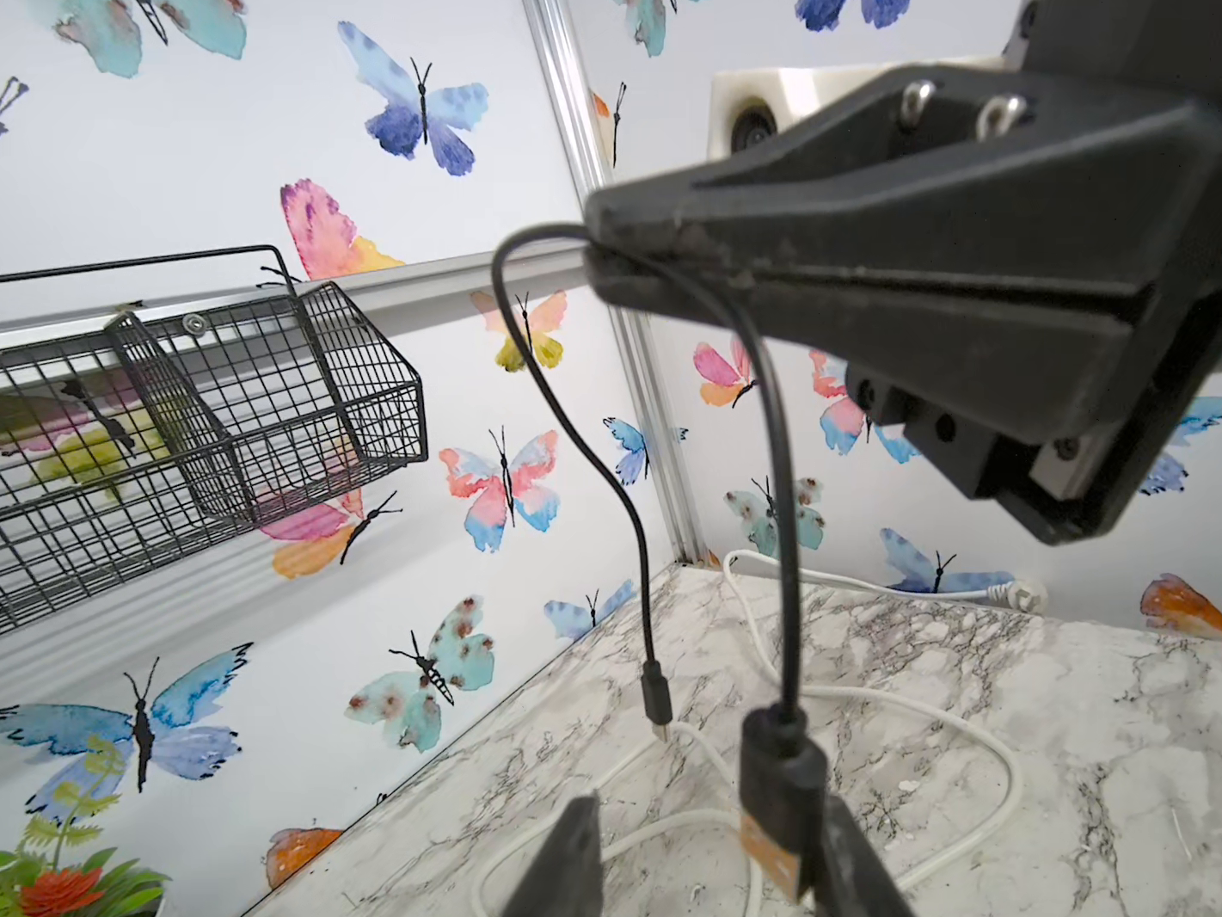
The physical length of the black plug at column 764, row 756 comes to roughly twenty-nine millimetres.
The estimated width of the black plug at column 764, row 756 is thirteen millimetres.
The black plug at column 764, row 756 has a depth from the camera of eighty-seven millimetres.
